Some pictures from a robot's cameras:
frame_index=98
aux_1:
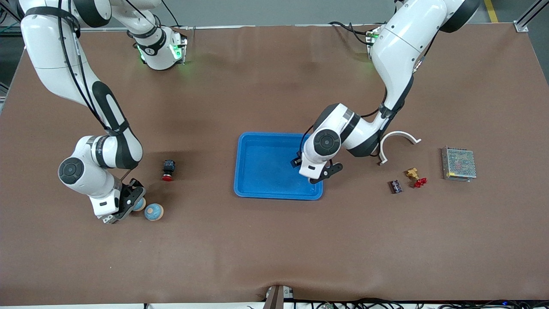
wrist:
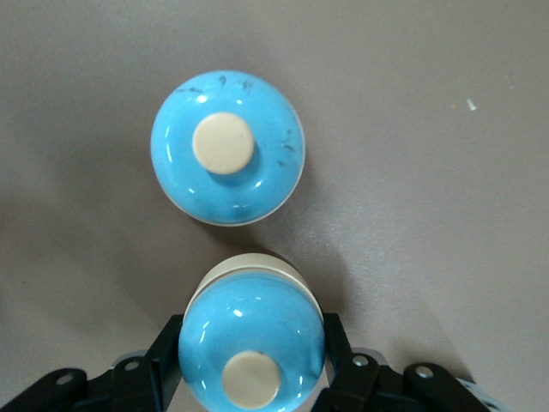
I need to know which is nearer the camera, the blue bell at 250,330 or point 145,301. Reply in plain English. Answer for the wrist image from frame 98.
Comparing the blue bell at 250,330 with point 145,301, the nearer to the camera is the blue bell at 250,330.
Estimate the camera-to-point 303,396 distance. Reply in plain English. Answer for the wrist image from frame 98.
Looking through the camera, point 303,396 is about 4.8 inches away.
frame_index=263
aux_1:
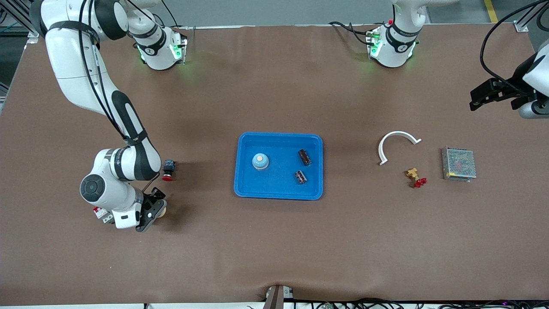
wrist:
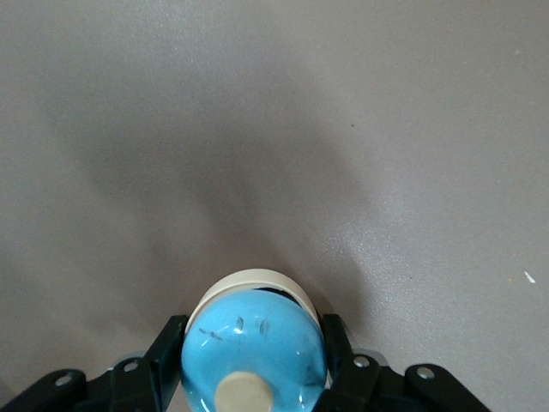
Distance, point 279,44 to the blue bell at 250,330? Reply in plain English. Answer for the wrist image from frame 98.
Between point 279,44 and the blue bell at 250,330, the distance is 4.7 inches.
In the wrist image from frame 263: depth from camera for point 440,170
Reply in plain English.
From the lens, point 440,170 is about 5.7 inches away.
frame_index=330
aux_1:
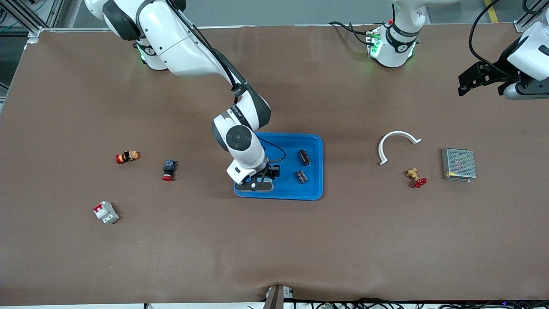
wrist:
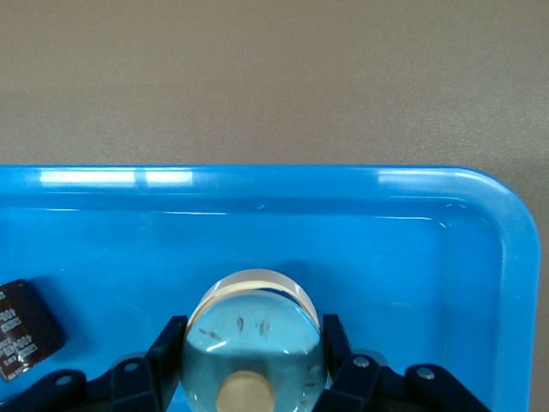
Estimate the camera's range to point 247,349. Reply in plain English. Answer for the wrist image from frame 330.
Along the camera's viewing axis, point 247,349 is 4.6 inches out.
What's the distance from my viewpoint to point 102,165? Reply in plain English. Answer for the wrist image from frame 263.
The estimated depth of point 102,165 from the camera is 5.8 inches.
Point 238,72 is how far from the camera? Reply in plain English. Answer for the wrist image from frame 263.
Seen from the camera, point 238,72 lies at a depth of 5.7 inches.
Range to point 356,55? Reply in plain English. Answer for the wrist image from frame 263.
From the lens, point 356,55 is about 5.6 inches away.
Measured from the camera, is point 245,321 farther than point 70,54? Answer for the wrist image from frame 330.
No
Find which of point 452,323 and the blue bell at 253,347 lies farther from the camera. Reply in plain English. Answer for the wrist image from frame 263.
Between point 452,323 and the blue bell at 253,347, the more distant from the lens is point 452,323.
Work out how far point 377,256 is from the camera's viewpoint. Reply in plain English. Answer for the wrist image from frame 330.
The camera sees point 377,256 at a depth of 6.6 inches.
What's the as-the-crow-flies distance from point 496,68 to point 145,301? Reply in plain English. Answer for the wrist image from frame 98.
The distance of point 496,68 from point 145,301 is about 7.7 inches.
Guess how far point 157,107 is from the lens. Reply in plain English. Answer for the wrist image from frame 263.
The depth of point 157,107 is 5.7 inches.
